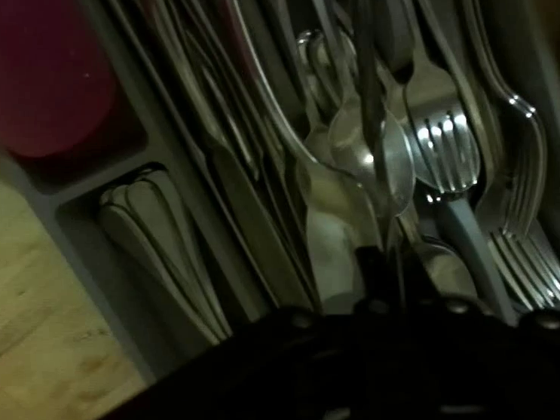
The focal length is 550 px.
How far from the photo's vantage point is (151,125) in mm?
259

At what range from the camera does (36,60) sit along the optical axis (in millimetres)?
207

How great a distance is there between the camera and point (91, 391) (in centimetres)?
34.1

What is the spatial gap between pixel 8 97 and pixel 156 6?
3.32 inches

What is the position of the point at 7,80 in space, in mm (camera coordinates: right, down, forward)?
(-100, -48, 205)

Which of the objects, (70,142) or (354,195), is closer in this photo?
(354,195)

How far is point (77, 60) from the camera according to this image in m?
0.222

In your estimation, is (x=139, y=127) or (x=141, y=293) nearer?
(x=139, y=127)

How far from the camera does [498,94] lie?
289 mm

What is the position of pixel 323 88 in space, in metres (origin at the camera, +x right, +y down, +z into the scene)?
(0.023, -0.063, 0.288)

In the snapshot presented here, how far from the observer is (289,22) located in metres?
0.280

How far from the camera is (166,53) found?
0.879 feet

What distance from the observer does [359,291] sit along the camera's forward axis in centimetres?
14.9

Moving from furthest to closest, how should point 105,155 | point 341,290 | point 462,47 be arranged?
1. point 462,47
2. point 105,155
3. point 341,290

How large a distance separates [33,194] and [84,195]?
1.05 inches

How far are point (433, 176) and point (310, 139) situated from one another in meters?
0.068

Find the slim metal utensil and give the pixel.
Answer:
[372,95]

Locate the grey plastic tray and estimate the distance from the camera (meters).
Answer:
[558,133], 0.281 meters

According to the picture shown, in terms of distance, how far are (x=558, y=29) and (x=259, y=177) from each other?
0.595 ft
